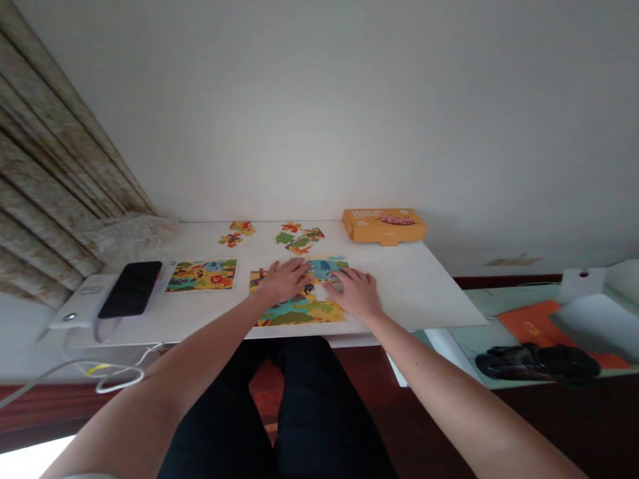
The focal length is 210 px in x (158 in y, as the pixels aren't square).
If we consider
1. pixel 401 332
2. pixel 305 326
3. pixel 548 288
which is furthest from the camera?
pixel 548 288

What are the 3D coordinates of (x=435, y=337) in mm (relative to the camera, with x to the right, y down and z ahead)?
(379, 429, 727)

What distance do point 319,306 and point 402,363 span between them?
0.192 meters

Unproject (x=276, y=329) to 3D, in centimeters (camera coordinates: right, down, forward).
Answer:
(-8.8, 24.4, 41.3)

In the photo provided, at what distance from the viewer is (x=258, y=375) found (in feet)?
2.955

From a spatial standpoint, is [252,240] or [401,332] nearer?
[401,332]

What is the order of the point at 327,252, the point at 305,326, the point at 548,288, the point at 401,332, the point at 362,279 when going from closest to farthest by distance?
the point at 401,332 → the point at 305,326 → the point at 362,279 → the point at 327,252 → the point at 548,288

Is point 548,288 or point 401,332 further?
point 548,288

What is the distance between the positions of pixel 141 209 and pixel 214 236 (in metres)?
0.237

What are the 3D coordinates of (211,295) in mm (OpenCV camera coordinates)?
(-251, 173, 456)

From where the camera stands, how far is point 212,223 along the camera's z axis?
2.116ft

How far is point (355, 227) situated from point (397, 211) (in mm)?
186

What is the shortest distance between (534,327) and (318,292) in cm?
70.0

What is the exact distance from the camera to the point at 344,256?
1.959 feet

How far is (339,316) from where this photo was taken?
45.1 centimetres

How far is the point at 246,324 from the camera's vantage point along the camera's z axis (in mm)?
342

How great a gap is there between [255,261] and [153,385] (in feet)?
1.182

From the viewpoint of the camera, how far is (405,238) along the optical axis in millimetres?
661

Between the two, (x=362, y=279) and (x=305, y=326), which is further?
(x=362, y=279)

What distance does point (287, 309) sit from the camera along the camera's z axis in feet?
1.480

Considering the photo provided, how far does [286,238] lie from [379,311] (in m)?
0.358

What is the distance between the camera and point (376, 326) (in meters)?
0.395

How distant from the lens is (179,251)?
1.787ft
